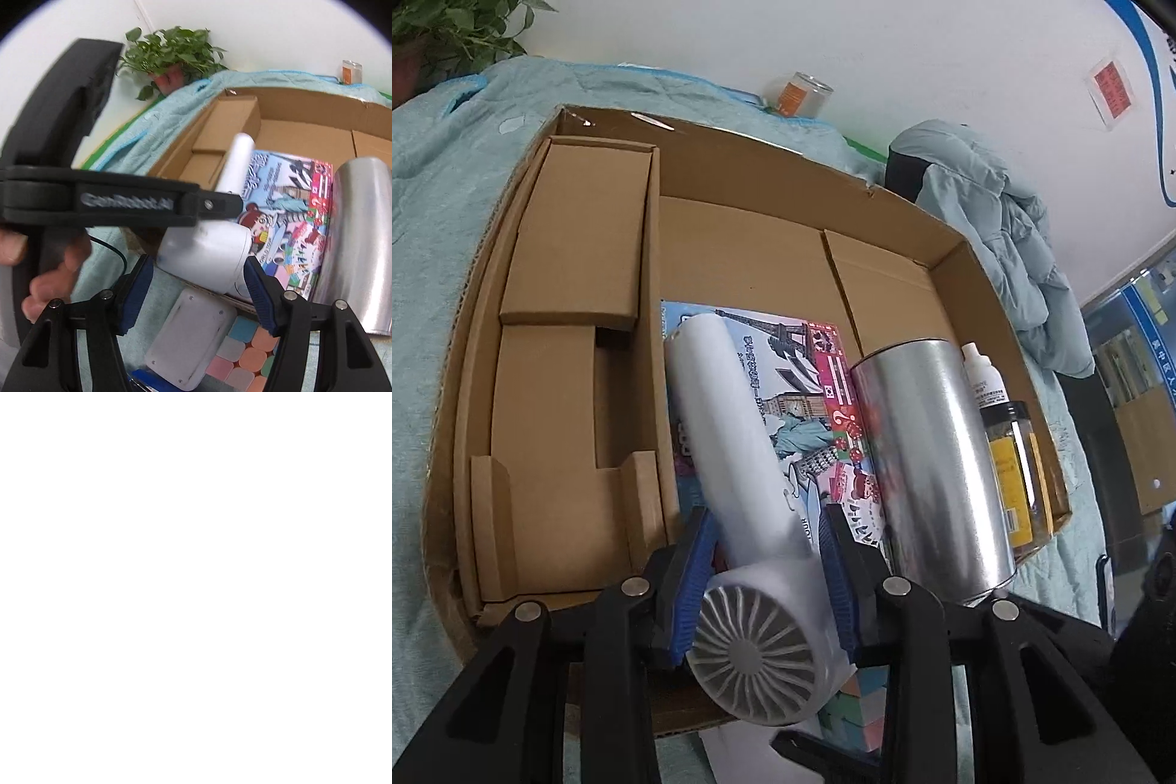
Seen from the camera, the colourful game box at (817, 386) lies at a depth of 23.1 cm.
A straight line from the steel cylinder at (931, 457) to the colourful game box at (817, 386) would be 8.3 cm long.
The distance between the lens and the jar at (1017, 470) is 23.7 cm.
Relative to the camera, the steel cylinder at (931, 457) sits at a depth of 20.8 cm.
